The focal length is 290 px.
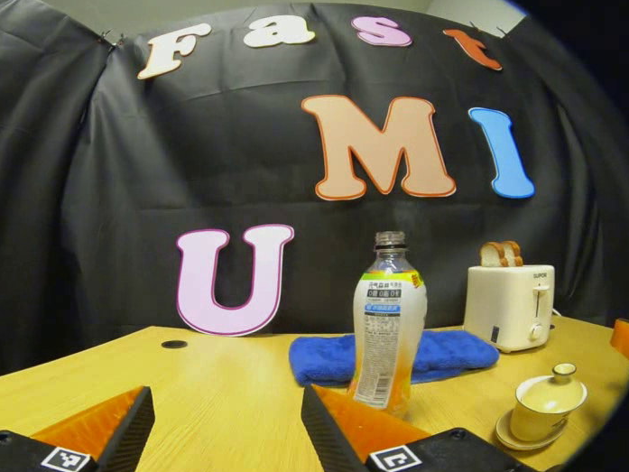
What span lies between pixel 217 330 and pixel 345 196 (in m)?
0.457

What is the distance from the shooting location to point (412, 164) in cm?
64.4

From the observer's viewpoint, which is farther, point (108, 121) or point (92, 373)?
point (108, 121)

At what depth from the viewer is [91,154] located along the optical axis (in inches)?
23.02

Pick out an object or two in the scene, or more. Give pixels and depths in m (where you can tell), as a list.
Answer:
- lidded teacup (545, 398)
- blue towel (446, 351): 0.352 m
- water bottle (389, 322)

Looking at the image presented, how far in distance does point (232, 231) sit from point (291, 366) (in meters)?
0.398

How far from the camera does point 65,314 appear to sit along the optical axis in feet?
1.661

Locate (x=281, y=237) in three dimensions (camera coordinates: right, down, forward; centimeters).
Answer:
(-7.6, 0.5, 66.2)

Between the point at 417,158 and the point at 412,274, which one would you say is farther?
the point at 417,158

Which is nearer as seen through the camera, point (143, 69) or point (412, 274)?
point (412, 274)

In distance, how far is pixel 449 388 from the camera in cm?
28.7

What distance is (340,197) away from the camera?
0.648 meters

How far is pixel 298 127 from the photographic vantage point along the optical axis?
0.674 m

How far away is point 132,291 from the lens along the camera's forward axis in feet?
1.993

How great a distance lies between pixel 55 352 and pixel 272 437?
0.675m

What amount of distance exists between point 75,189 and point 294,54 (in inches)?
29.94

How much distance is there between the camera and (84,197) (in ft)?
1.849

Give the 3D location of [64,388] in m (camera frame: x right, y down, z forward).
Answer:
(-0.297, 0.217, 0.208)
